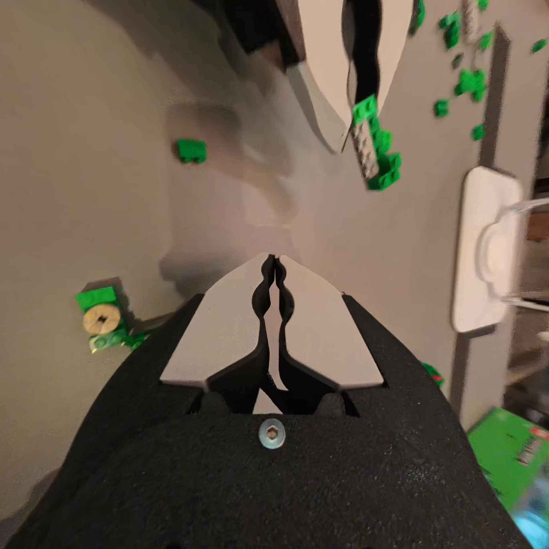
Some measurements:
Prompt: What's the depth of the point at x=427, y=252 in this frame in inches?
Response: 11.0

Prompt: distance camera the point at x=398, y=71
Answer in inches.
Response: 9.0

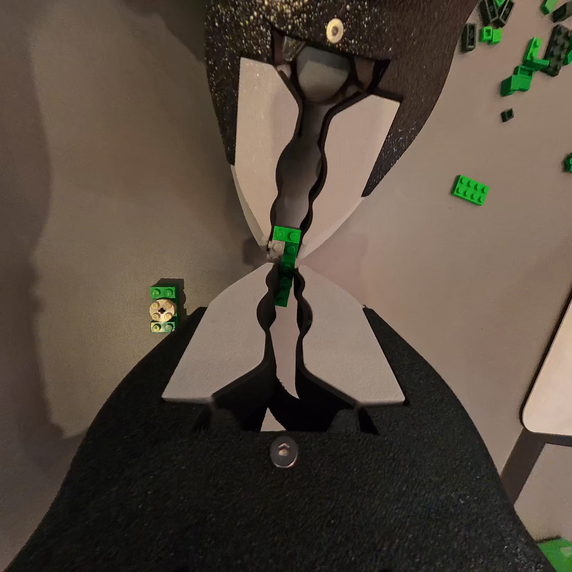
Prompt: What's the depth of the point at x=371, y=532 in this frame in inches?
Response: 1.6

Prompt: distance camera the point at x=110, y=20
Answer in inches.
Response: 5.6

